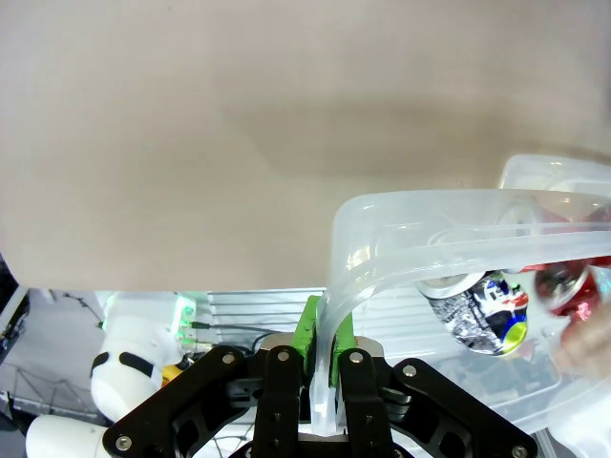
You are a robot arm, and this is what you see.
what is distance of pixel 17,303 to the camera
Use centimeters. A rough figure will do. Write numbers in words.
One hundred thirty-one centimetres
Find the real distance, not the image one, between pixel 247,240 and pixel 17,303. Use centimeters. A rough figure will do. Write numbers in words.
One hundred seventy-two centimetres
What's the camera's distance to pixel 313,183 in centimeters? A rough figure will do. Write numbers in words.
Thirty-six centimetres
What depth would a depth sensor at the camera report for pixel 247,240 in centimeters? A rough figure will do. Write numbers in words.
Forty centimetres
